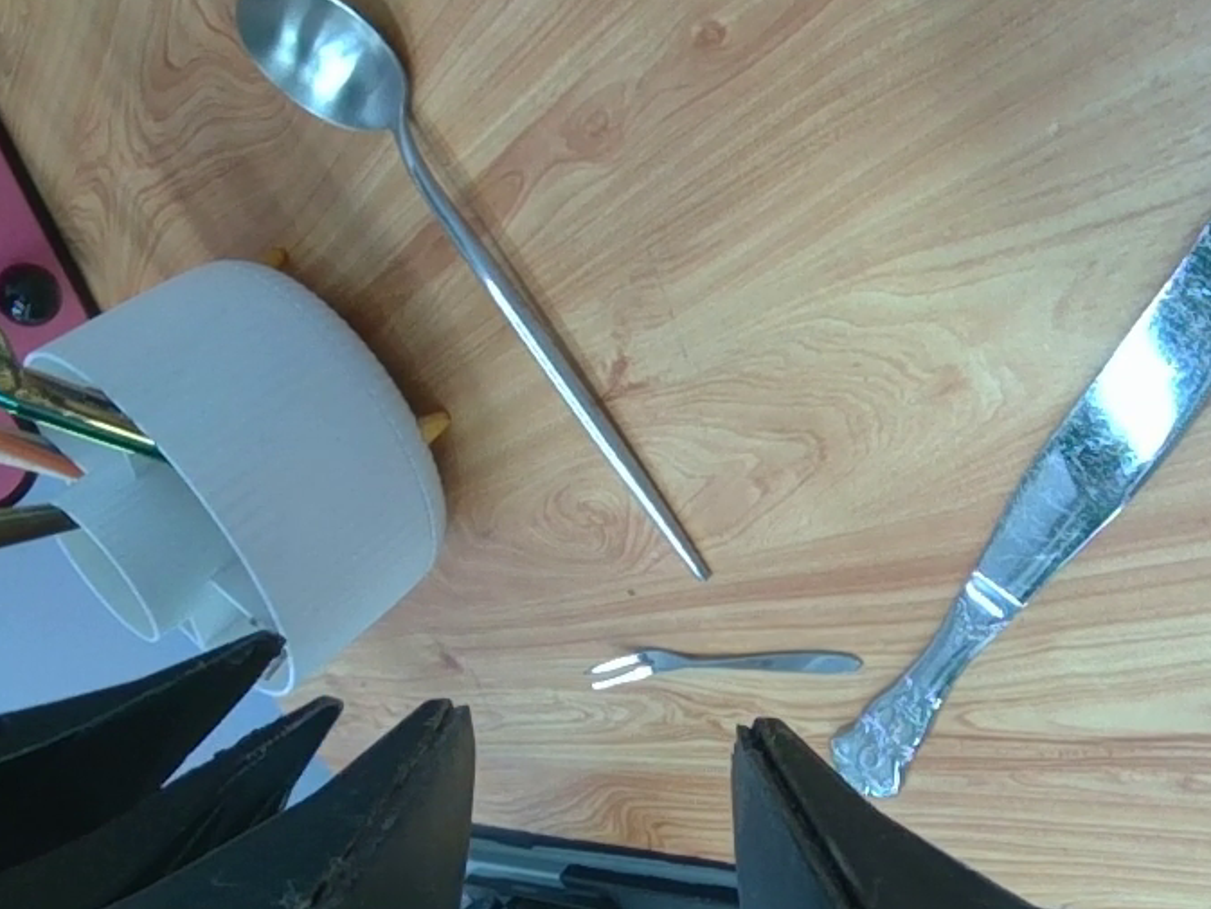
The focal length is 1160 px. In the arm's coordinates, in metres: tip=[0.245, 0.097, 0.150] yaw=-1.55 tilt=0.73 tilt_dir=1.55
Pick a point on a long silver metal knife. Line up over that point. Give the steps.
Long silver metal knife: at (1116, 432)
Going straight down, the gripper lands at: (1098, 253)
Gap right in the picture ≈ 0.016 m
Gap up in the picture ≈ -0.032 m
Picture right, in the arm's axes = (cos(yaw), sin(yaw)) = (cos(-1.55), sin(-1.55)) = (0.021, -1.000)
Picture up, in the arm's axes = (-sin(yaw), cos(yaw)) = (1.000, 0.021)
Move = gap right × picture right + gap up × picture up = 0.016 × (0.021, -1.000) + (-0.032) × (1.000, 0.021) = (-0.032, -0.017) m
Target = tip + move = (0.245, 0.097) + (-0.032, -0.017) = (0.213, 0.080) m
Distance to move = √((-0.032)² + (-0.017)²) = 0.036 m
Lined up to begin with (within 0.02 m)? 0.036 ≥ 0.02, so no
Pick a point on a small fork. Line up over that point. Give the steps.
Small fork: at (645, 663)
Going straight down, the gripper lands at: (1098, 253)
Gap right in the picture ≈ -0.109 m
Gap up in the picture ≈ -0.220 m
Picture right, in the arm's axes = (cos(yaw), sin(yaw)) = (cos(-1.55), sin(-1.55)) = (0.021, -1.000)
Picture up, in the arm's axes = (-sin(yaw), cos(yaw)) = (1.000, 0.021)
Move = gap right × picture right + gap up × picture up = -0.109 × (0.021, -1.000) + (-0.220) × (1.000, 0.021) = (-0.222, 0.104) m
Target = tip + move = (0.245, 0.097) + (-0.222, 0.104) = (0.023, 0.201) m
Distance to move = √((-0.222)² + 0.104²) = 0.245 m
Lined up to begin with (within 0.02 m)? 0.245 ≥ 0.02, so no
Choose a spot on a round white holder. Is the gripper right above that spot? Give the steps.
Round white holder: at (269, 531)
Going straight down, the gripper lands at: (1098, 253)
Gap right in the picture ≈ -0.196 m
Gap up in the picture ≈ -0.143 m
Picture right, in the arm's axes = (cos(yaw), sin(yaw)) = (cos(-1.55), sin(-1.55)) = (0.021, -1.000)
Picture up, in the arm's axes = (-sin(yaw), cos(yaw)) = (1.000, 0.021)
Move = gap right × picture right + gap up × picture up = -0.196 × (0.021, -1.000) + (-0.143) × (1.000, 0.021) = (-0.147, 0.193) m
Target = tip + move = (0.245, 0.097) + (-0.147, 0.193) = (0.098, 0.290) m
Distance to move = √((-0.147)² + 0.193²) = 0.243 m
Lined up (within 0.02 m)? 0.243 ≥ 0.02, so no
